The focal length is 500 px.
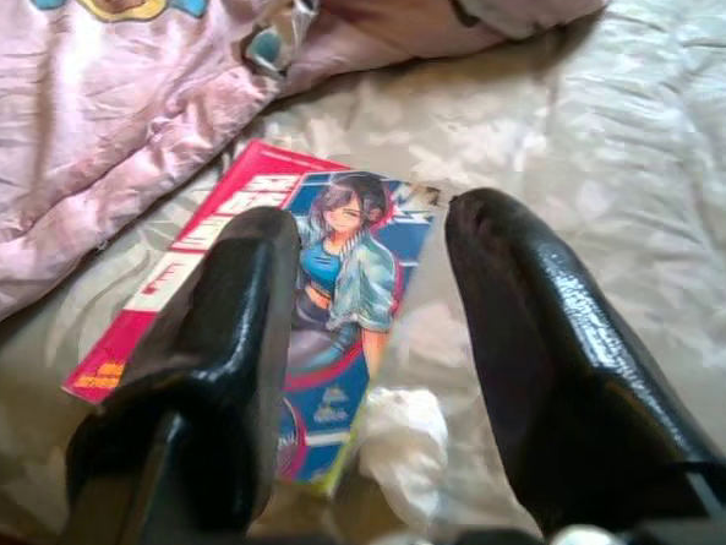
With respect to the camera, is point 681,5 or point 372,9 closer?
point 372,9

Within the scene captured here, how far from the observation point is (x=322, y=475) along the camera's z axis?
218 mm

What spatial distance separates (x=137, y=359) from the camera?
0.229ft

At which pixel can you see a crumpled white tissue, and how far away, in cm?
(407, 447), 23.1 cm

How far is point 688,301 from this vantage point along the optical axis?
32.3cm

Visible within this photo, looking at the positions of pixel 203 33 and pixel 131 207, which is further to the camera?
pixel 203 33

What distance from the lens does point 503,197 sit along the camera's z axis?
8.8 cm

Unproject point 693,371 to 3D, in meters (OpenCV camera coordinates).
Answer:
(0.197, 0.059, 0.292)

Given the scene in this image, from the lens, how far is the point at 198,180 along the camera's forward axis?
33.0cm

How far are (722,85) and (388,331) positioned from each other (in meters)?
0.466

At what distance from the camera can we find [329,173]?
1.090 feet

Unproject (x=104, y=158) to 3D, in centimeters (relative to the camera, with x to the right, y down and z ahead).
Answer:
(-16.8, -7.4, 32.0)

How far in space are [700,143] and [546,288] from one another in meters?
0.467

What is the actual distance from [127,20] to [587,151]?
0.391m

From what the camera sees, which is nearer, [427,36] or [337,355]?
[337,355]

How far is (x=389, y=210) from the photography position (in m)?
0.314

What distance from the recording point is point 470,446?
25.5cm

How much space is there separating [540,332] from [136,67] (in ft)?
1.273
